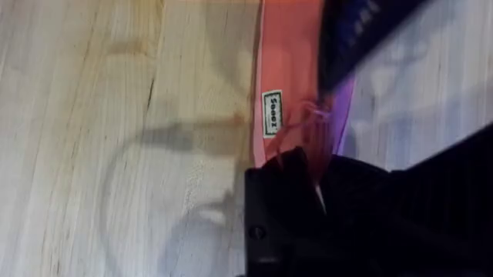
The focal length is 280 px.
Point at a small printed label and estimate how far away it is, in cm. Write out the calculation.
Location: (271, 96)
Opposite edges: (271, 91), (273, 136)
Size in pixels = √((273 - 271)² + (136 - 91)²) = 45 px
Actual size ≈ 3.3 cm
Depth = focal length × actual size / size in pixels = 280 × 3.3 / 45 = 20.5 cm
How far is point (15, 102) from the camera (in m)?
0.26
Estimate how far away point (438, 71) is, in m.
0.27
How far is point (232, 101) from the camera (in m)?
0.26
